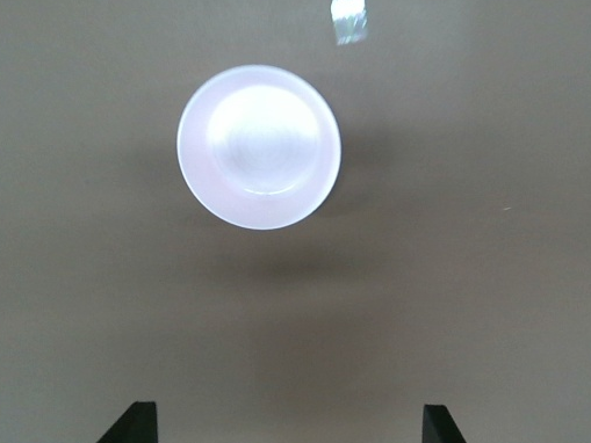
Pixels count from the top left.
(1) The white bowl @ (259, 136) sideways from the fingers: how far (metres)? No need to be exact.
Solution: Probably 0.04 m left.
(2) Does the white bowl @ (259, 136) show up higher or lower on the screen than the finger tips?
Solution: The white bowl @ (259, 136) is higher in the photo.
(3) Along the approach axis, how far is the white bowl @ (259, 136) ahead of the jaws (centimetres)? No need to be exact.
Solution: Close to 22 cm.
